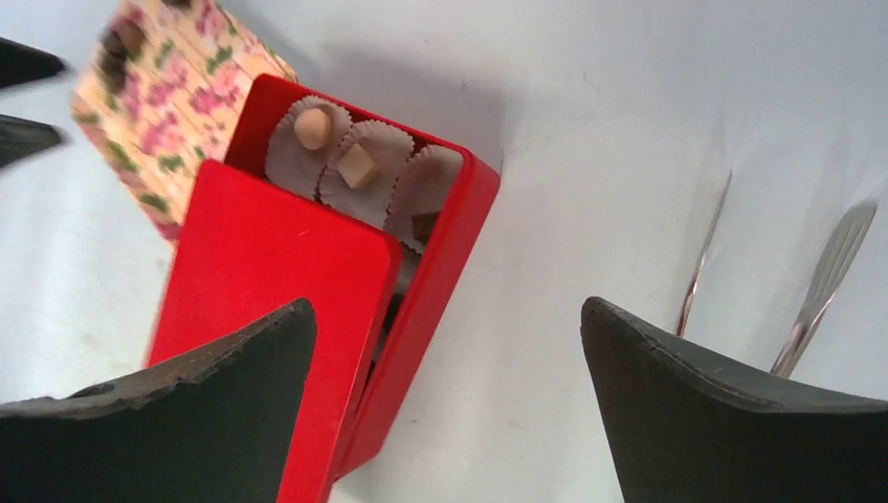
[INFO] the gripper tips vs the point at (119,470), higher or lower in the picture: higher
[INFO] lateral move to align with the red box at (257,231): left by 14cm
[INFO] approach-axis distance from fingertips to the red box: 14cm
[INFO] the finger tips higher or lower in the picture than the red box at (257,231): lower
